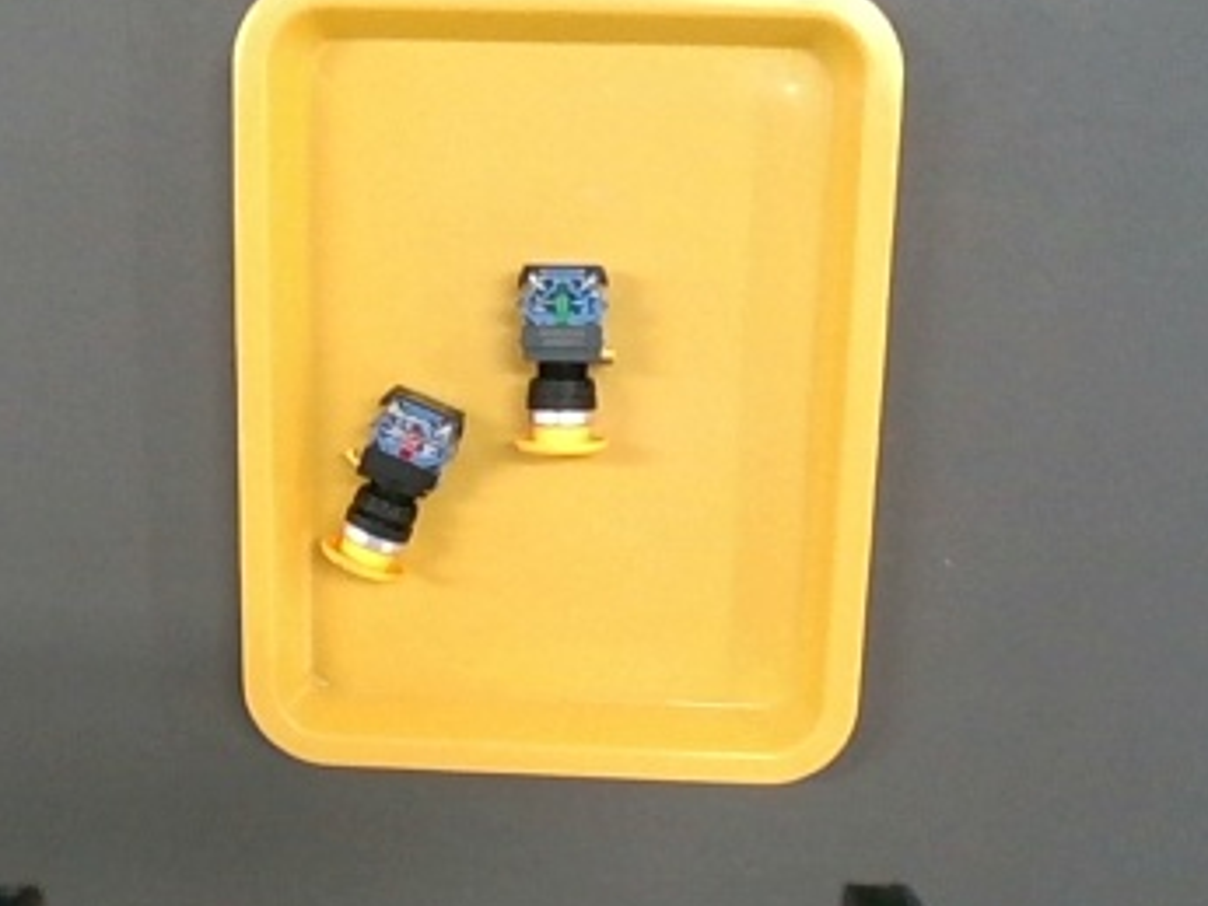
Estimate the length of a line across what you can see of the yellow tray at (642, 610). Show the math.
Actual size ≈ 26.4 cm
Edges: (240, 365), (881, 385)
Size in the image = √((881 − 240)² + (385 − 365)²) = 641 px
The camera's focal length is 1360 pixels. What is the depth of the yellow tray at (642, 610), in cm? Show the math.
Depth = focal length × actual size / size in the image = 1360 × 26.4 / 641 = 56.0 cm
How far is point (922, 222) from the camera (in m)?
0.563
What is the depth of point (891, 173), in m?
0.537
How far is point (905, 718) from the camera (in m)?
0.605
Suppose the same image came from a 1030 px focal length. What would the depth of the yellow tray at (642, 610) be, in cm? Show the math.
Depth = focal length × actual size / size in the image = 1030 × 26.4 / 641 = 42.4 cm
